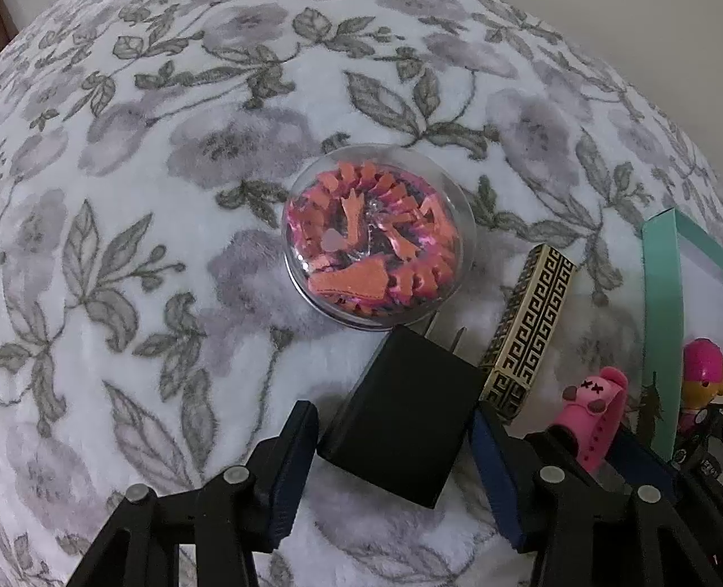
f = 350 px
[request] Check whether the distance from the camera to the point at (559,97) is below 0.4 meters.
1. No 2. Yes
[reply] 2
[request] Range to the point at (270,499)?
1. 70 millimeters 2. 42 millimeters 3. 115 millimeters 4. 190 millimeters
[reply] 1
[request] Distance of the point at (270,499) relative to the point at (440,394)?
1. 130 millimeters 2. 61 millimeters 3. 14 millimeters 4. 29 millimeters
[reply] 2
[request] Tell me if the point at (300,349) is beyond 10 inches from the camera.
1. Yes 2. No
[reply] 2
